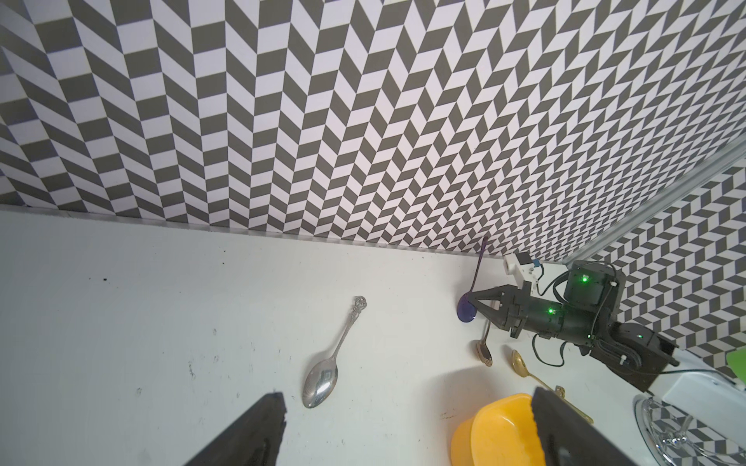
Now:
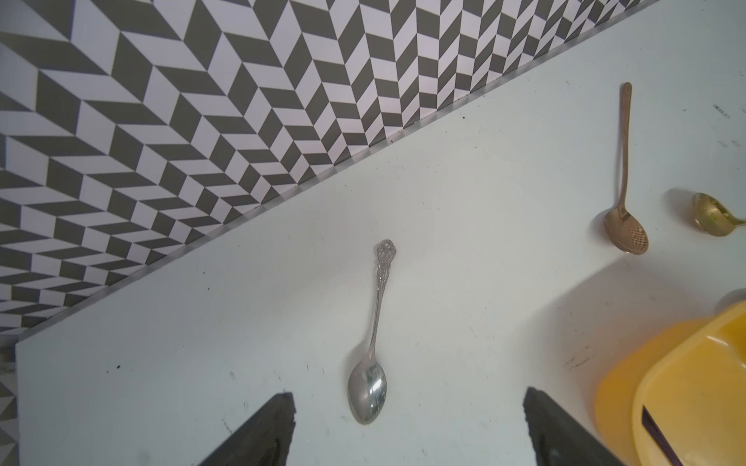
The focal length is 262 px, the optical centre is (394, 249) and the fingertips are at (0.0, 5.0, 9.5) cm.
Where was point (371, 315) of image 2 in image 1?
[338, 336]
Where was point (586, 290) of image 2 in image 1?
[460, 376]
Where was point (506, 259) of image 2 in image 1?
[423, 341]
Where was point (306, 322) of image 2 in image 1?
[288, 320]
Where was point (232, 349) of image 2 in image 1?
[219, 313]
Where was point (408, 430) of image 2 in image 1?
[337, 423]
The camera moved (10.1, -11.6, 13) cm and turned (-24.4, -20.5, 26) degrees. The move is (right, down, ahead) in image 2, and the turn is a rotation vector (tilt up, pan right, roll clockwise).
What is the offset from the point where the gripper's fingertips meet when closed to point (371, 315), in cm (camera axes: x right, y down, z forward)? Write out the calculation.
Same point in image 1: (338, 336)
Lens distortion: small
With the camera's turn undone = (338, 336) rotated by (24.4, 20.5, -26) degrees = (449, 218)
Shift in y = 218 - 315 = -97 px
Pixels from centre = 218 - 249 = -31 px
Depth = (focal length * move down - pixels from centre * move ahead) / shift = (262 * (-11.6) - (-31) * 13) / (-97) = (-3039.2 - (-403)) / (-97) = -2636.2 / (-97) = 27.2 cm
Right of the camera ≈ -2.4 cm
Down from the camera ≈ 6.4 cm
From the fingertips = (right, down, depth) - fingertips = (-2.4, 6.4, 27.2) - (0.0, 5.0, 9.5) = (-2.4, 1.4, 17.7) cm
Between the fingers? no
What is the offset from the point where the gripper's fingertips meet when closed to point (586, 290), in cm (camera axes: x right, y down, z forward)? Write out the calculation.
Same point in image 1: (460, 376)
Lens distortion: small, but non-square pixels can throw off triangulation
Estimated depth ≈ 25.8 cm
Right of the camera ≈ 18.8 cm
Down from the camera ≈ 3.7 cm
From the fingertips = (right, down, depth) - fingertips = (18.8, 3.7, 25.8) - (0.0, 5.0, 9.5) = (18.8, -1.3, 16.3) cm
Between the fingers? no
